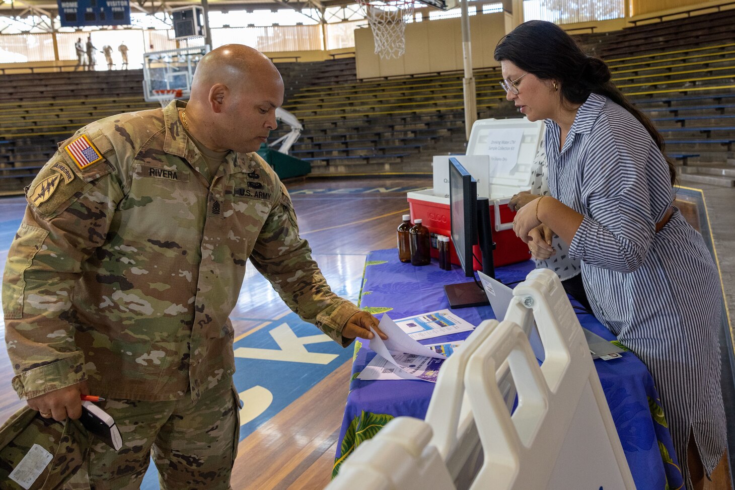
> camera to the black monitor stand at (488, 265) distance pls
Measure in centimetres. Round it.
around 253 cm
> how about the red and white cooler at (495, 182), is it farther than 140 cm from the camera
yes
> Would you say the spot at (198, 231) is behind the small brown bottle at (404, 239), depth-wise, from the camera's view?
no
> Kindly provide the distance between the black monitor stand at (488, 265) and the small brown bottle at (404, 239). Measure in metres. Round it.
around 0.60 m
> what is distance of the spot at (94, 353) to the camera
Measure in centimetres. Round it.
around 203 cm
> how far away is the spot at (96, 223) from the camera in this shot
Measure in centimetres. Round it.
around 195 cm
